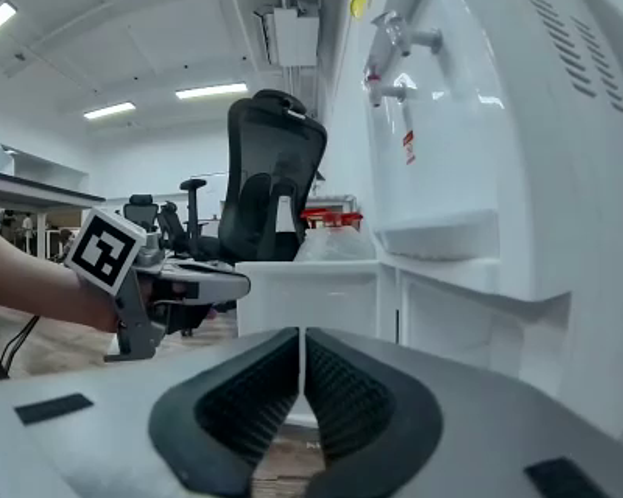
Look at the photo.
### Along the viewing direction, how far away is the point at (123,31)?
189.8 cm

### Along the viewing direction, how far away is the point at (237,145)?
81.5 cm

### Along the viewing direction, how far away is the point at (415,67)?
23.6 cm

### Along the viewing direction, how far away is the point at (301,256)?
71.1 cm

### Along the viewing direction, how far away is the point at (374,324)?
40.9 cm

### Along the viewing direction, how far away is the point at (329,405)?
9.0 cm

